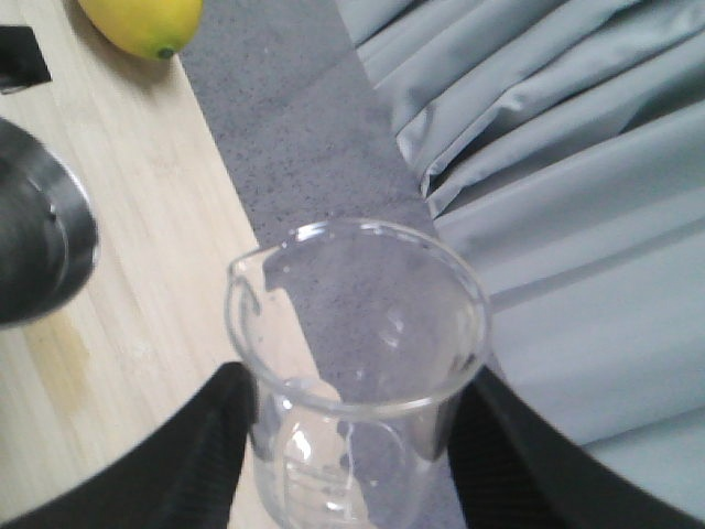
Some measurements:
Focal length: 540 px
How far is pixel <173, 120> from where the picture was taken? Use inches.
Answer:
about 12.4in
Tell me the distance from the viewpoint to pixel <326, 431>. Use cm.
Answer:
about 10.3cm
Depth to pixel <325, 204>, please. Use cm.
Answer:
about 45.3cm
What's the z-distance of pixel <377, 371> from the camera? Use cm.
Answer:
about 14.0cm
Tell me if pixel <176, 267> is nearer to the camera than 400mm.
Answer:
yes
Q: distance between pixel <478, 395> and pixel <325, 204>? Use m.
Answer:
about 0.365m
